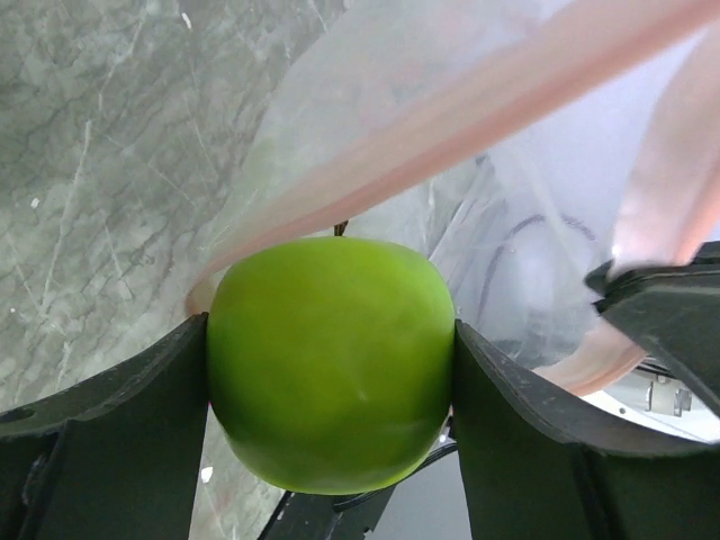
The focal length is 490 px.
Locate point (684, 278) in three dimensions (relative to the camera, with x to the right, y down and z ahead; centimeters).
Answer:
(6.6, 0.2, 9.8)

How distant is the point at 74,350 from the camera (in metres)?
0.230

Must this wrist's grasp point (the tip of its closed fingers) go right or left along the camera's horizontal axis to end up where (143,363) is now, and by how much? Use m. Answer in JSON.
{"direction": "left", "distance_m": 0.039}

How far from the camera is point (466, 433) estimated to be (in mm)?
114

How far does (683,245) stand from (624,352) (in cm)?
3.7

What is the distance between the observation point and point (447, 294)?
0.432ft

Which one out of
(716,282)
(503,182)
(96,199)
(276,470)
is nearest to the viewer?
(716,282)

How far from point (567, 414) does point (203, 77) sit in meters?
0.269

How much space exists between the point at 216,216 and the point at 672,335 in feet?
0.800

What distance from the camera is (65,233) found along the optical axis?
22.4cm

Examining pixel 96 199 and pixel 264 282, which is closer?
pixel 264 282

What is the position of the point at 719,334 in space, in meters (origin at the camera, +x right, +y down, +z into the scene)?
(0.078, 0.014, 0.105)

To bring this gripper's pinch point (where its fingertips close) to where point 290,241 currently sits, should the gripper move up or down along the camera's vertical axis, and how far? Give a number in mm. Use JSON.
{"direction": "up", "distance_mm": 27}

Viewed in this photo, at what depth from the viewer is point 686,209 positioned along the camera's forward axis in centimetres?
9.1

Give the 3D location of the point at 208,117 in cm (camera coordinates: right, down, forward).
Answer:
(-8.8, -8.8, 28.1)

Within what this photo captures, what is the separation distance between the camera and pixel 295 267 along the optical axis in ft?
0.386

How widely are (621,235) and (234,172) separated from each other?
24.2 cm

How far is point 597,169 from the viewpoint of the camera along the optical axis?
0.505 m

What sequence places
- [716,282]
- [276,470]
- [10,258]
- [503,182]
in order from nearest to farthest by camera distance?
[716,282] < [276,470] < [10,258] < [503,182]

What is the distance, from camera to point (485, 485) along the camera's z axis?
98mm

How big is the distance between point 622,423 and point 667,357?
48 millimetres

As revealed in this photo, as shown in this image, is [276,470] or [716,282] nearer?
[716,282]

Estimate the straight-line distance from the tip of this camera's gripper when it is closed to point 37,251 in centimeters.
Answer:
15.5

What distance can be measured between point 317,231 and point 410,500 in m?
0.425

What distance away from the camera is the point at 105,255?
0.239 metres

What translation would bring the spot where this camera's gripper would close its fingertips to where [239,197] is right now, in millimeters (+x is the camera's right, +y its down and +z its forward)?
(-68, -63, 153)

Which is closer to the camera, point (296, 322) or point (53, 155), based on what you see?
point (296, 322)
